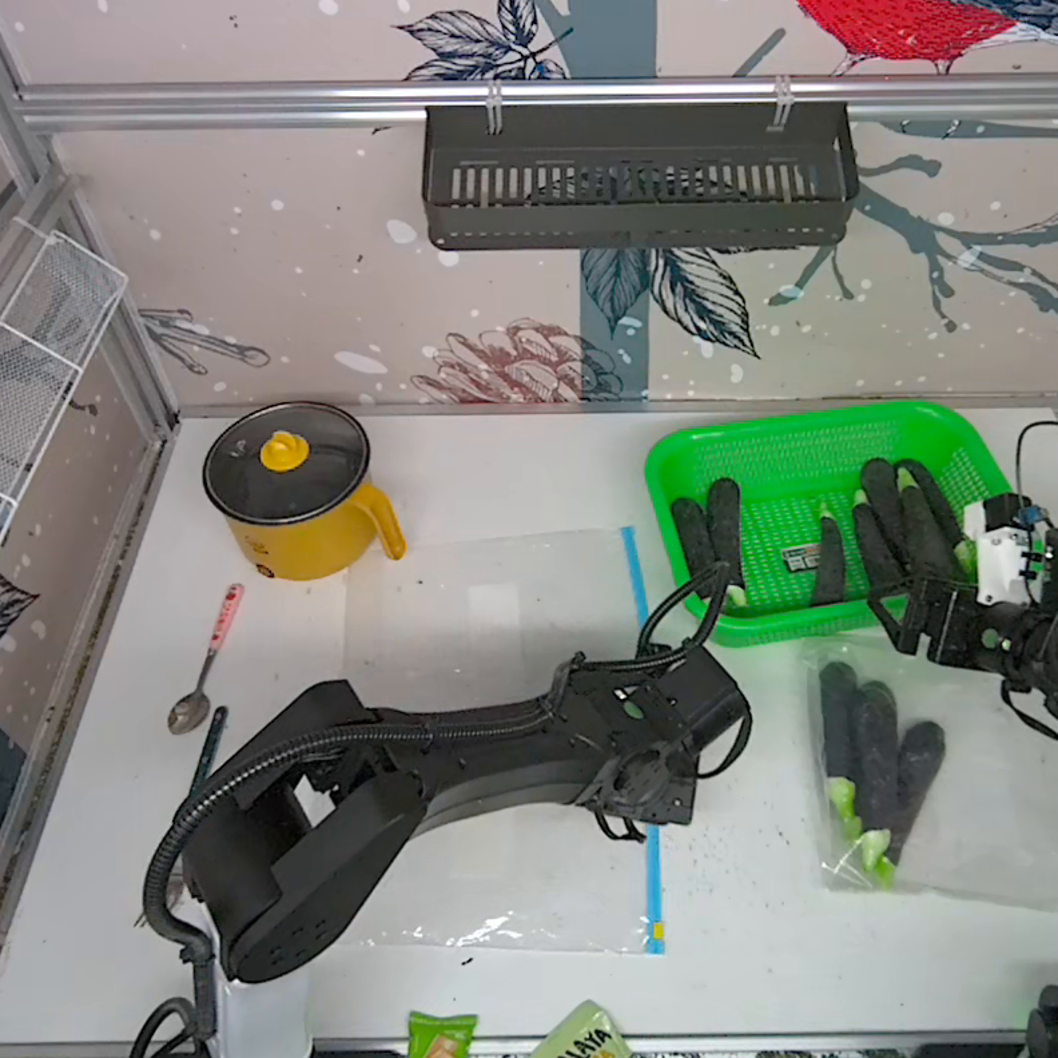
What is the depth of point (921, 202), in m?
1.069
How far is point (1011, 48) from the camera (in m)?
0.937
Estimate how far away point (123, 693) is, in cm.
99.5
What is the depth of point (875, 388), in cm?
126.0
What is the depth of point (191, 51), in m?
0.931
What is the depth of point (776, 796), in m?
0.910
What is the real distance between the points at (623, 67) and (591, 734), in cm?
66.8
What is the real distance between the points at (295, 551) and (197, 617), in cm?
13.0
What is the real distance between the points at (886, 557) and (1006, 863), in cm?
32.6
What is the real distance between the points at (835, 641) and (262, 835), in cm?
65.0
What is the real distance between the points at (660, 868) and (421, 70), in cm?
79.1
